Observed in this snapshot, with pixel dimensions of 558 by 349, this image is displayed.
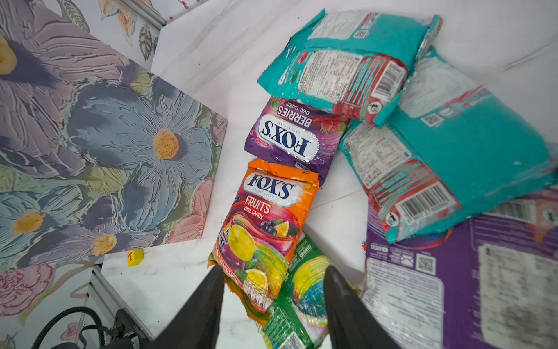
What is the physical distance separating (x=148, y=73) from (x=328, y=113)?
0.213m

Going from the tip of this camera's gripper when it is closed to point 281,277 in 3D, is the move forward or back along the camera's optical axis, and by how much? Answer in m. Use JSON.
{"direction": "forward", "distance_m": 0.107}

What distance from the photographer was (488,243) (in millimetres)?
142

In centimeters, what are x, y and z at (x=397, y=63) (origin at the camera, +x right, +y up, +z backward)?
(11.8, 8.9, -18.3)

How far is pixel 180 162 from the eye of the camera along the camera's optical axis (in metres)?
0.263

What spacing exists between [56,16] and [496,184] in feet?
1.159

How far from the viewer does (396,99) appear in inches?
6.85

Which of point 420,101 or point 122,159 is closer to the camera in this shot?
point 420,101

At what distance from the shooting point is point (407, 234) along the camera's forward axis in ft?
0.538

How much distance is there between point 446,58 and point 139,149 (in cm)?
33.9

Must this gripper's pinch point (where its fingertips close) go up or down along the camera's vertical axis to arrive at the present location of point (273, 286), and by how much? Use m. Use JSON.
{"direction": "down", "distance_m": 0.066}

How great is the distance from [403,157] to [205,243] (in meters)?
0.315

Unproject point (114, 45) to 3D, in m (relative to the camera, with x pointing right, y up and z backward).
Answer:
(-0.464, 0.329, -0.576)

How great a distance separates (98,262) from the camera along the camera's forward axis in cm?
56.7

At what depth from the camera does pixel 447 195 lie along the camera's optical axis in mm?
148

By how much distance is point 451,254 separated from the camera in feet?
0.487

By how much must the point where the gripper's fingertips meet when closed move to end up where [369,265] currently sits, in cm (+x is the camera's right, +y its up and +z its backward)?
(9.3, -3.8, -9.0)

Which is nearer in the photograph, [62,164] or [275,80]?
[62,164]

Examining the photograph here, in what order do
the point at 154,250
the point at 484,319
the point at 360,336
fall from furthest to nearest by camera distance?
the point at 154,250, the point at 484,319, the point at 360,336

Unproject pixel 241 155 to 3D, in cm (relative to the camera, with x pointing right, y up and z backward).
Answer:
(-5.2, 1.5, -33.2)

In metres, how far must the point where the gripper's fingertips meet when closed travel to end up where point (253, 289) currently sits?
0.138

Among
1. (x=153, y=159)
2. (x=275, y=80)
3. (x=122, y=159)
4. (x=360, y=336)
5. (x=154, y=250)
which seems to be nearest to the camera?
(x=360, y=336)

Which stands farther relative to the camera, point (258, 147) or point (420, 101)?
point (258, 147)

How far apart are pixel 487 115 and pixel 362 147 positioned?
0.091 meters

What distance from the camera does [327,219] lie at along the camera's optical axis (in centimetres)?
23.9

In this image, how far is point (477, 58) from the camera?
188 mm

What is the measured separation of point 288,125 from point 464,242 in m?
0.196
